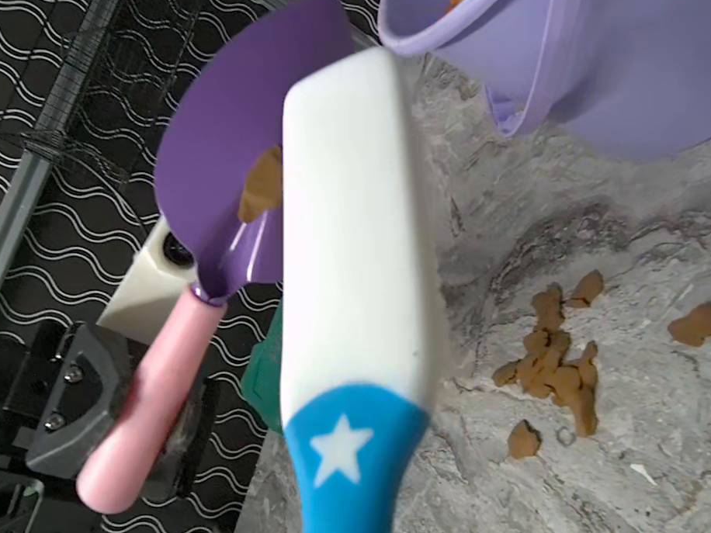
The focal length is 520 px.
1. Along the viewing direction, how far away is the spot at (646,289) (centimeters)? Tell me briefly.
31.4 cm, roughly.
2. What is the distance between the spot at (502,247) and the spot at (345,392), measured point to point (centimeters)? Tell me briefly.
Somewhere around 36.6 cm.
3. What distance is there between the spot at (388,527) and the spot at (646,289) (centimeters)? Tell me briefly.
Roughly 28.4 cm in a straight line.
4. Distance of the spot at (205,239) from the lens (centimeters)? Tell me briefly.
I'd say 18.6 cm.
